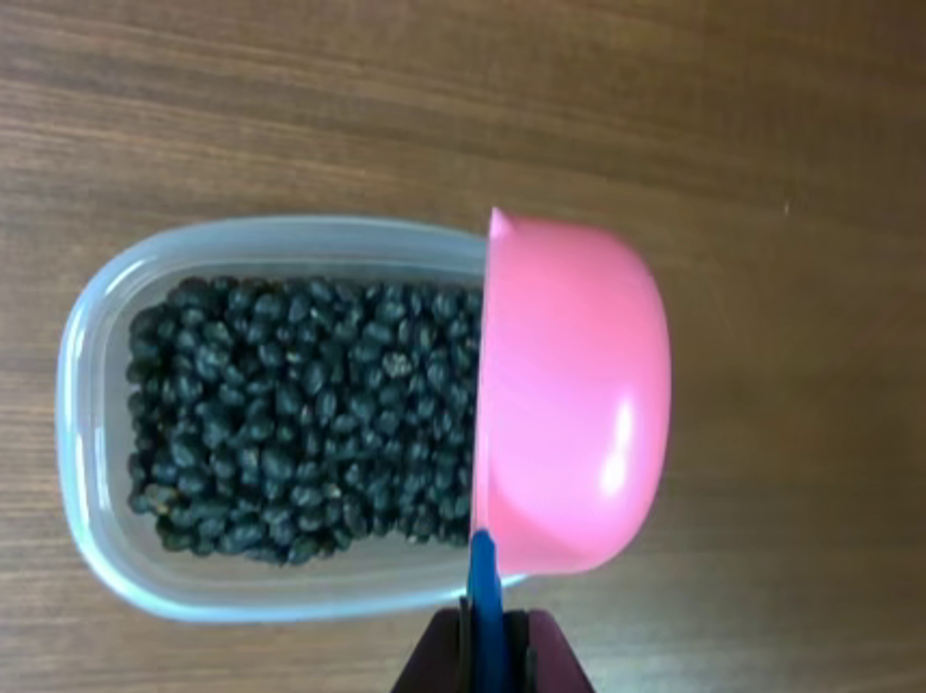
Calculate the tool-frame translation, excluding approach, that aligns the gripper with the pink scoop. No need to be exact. Right 0.01 m; up 0.02 m
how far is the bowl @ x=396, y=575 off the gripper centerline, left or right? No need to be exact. Left 0.03 m
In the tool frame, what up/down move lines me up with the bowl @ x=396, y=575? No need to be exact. Down 0.08 m
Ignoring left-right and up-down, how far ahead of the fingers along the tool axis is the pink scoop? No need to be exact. 0.03 m
